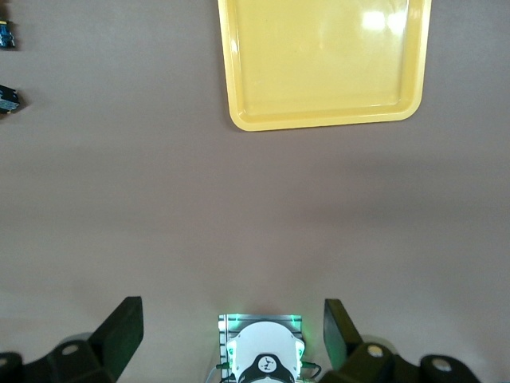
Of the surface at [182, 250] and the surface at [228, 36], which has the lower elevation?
The surface at [182, 250].
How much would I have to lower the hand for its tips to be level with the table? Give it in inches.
17 inches.
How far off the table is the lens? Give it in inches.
23 inches.
